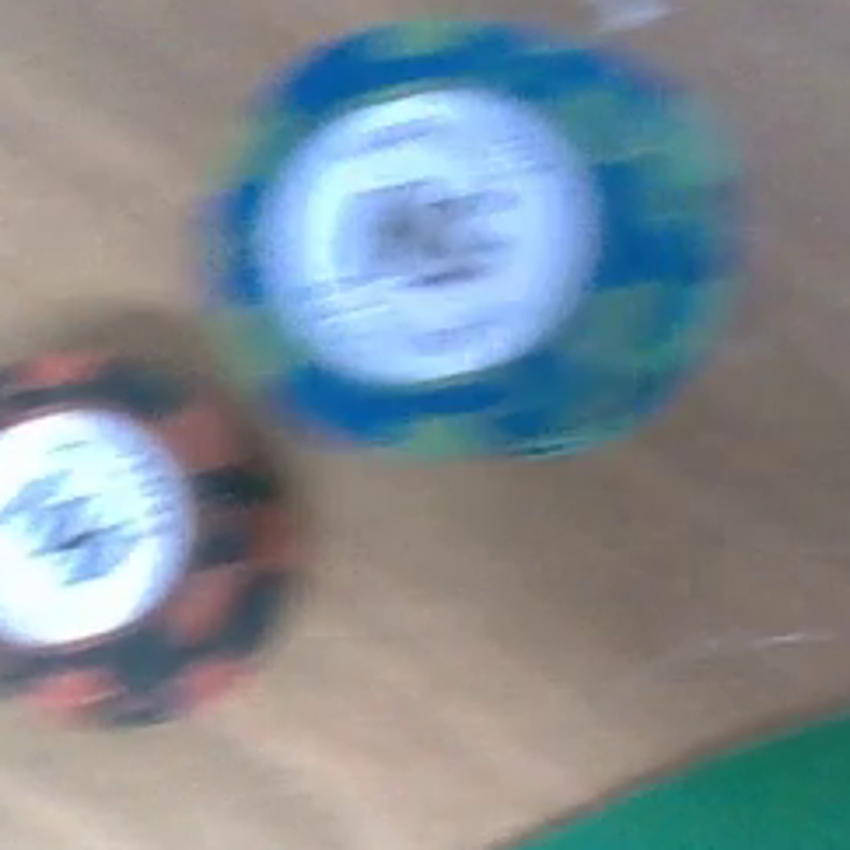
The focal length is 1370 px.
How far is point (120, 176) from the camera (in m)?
0.170
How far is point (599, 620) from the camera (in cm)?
16.2
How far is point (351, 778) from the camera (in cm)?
16.4
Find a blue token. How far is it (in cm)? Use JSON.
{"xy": [470, 218], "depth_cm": 12.1}
